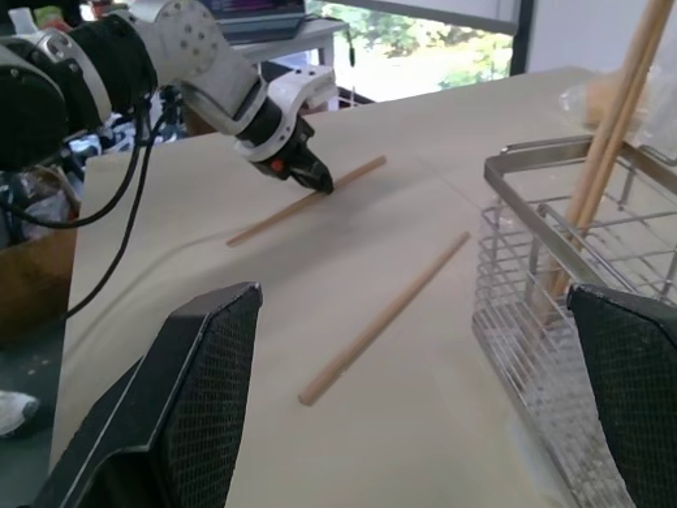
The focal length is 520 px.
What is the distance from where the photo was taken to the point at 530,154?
285 millimetres

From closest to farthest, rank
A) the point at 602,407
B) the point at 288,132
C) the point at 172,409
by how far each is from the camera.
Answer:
1. the point at 172,409
2. the point at 602,407
3. the point at 288,132

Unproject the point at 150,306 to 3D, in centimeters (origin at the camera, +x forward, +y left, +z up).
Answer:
(43.0, 15.7, -4.4)

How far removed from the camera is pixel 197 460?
6.6 cm

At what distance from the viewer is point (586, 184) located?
0.288 metres

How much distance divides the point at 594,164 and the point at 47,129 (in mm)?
305

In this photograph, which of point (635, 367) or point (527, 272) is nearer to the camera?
point (635, 367)

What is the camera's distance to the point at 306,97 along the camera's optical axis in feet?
1.607

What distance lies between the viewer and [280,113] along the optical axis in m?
0.470

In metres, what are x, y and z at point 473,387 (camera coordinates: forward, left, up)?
(0.335, -0.089, -0.088)

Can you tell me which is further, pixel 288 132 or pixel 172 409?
pixel 288 132

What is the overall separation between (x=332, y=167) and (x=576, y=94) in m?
0.312

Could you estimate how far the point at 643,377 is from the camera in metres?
0.075

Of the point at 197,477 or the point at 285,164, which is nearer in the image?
the point at 197,477

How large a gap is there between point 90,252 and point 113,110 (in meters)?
0.207

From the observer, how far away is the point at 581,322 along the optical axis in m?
0.097

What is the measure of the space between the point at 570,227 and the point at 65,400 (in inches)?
13.55

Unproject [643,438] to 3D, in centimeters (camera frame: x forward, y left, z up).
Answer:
(7.4, -4.5, -2.7)

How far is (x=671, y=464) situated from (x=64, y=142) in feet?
1.099

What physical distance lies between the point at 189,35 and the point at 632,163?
0.305 metres

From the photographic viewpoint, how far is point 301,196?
0.575 metres

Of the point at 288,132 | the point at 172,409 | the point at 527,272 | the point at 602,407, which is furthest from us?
the point at 288,132

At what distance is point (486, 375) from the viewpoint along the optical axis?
343mm
